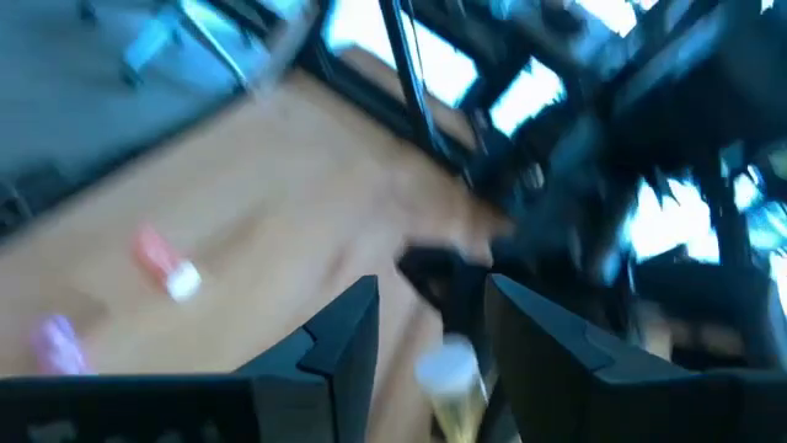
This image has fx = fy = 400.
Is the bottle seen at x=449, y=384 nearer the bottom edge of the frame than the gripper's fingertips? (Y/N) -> Y
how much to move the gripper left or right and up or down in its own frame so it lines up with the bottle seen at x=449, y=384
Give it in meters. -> 0.009 m right, then 0.061 m down
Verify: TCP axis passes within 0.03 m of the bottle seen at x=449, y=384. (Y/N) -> N
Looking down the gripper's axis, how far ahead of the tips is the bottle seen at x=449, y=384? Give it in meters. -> roughly 0.031 m
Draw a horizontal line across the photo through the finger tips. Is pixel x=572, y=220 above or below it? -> above
